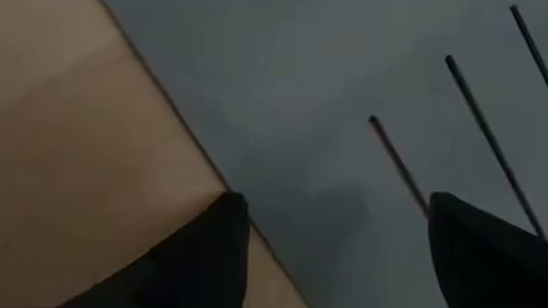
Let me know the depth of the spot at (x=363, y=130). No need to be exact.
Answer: About 5 inches
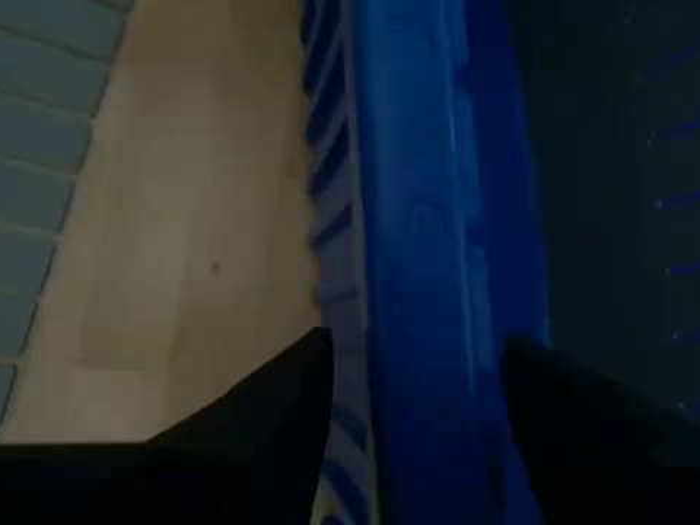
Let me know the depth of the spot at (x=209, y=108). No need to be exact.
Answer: About 11 inches
